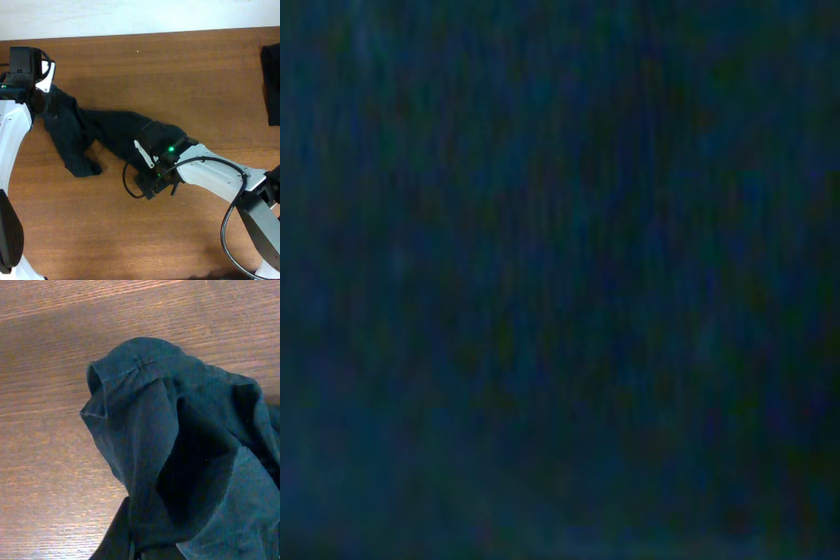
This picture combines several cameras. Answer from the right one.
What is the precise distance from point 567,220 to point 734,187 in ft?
0.039

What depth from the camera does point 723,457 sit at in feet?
0.319

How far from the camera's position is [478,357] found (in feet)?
0.299

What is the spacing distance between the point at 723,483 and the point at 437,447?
22 millimetres

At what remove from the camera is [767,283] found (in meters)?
0.095

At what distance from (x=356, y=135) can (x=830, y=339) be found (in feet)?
0.126

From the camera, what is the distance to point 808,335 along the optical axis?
9.7 cm

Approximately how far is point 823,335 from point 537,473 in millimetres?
23

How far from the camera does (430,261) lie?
0.089 m

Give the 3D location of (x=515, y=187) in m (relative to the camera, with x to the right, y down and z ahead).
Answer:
(-0.003, -0.007, 0.089)

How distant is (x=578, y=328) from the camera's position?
9.3 centimetres

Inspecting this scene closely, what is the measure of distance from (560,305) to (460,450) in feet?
0.043

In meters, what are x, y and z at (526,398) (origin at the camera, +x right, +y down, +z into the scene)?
(-0.003, 0.009, 0.093)

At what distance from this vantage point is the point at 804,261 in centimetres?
9.6

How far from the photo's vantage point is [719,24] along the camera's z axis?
90mm

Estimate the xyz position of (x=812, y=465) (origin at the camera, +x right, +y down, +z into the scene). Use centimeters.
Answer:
(1.8, 1.4, 9.9)

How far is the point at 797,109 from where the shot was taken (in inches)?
3.66

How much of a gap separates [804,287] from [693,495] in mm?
17
